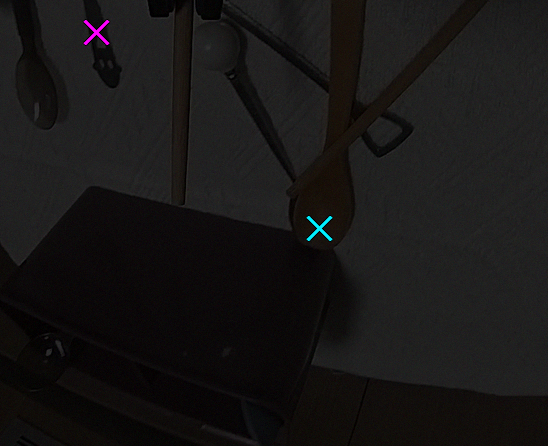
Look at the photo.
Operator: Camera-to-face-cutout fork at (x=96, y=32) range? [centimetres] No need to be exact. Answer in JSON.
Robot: {"result_cm": 21}
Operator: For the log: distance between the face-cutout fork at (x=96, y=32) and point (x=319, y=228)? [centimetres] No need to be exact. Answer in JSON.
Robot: {"result_cm": 15}
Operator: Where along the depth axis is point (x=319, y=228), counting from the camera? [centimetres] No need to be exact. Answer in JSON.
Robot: {"result_cm": 25}
